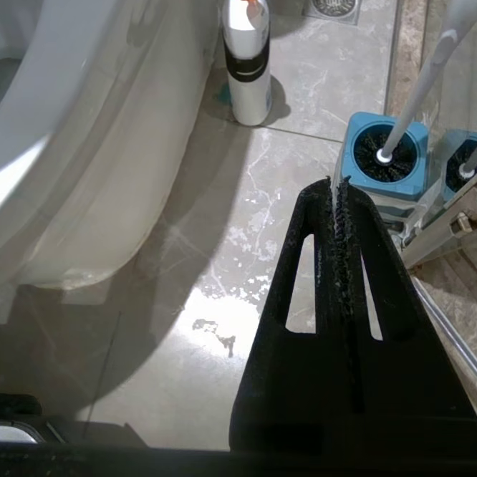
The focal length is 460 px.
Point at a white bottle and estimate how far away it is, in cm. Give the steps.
Pixel: (248, 55)
Edge pixels: (224, 48), (269, 47)
Apparent size = √((269 - 224)² + (48 - 47)²) = 45 px
Physical size ≈ 5.7 cm
Depth = focal length · physical size / apparent size = 460 · 5.7 / 45 = 58.3 cm
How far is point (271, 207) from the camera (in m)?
0.718
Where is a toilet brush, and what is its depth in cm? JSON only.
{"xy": [437, 61], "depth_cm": 39.0}
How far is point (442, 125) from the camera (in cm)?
52.3
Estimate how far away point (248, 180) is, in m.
0.729
